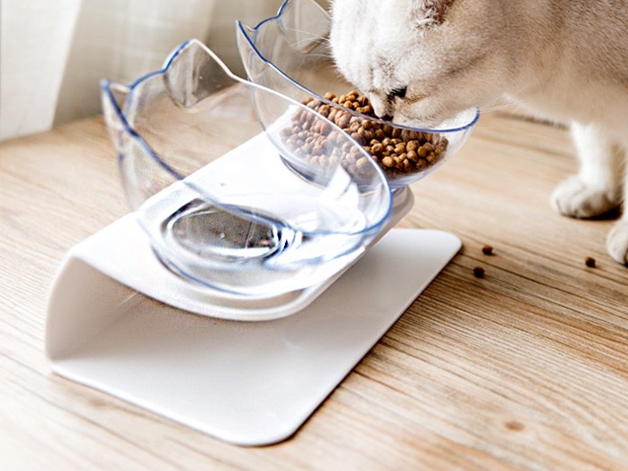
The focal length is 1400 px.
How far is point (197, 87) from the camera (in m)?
0.66
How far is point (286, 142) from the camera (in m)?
0.65
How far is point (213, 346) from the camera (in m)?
0.64
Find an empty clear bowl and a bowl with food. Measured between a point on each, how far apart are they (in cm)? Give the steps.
Empty clear bowl: at (241, 179), depth: about 66.2 cm
Bowl with food: at (335, 99), depth: about 70.4 cm
Difference across the image: about 5.8 cm
Depth difference = 70.4 - 66.2 = 4.2 cm
Total distance = sqrt(difference across the image^2 + depth difference^2) = sqrt(5.8^2 + 4.2^2) = 7.2 cm
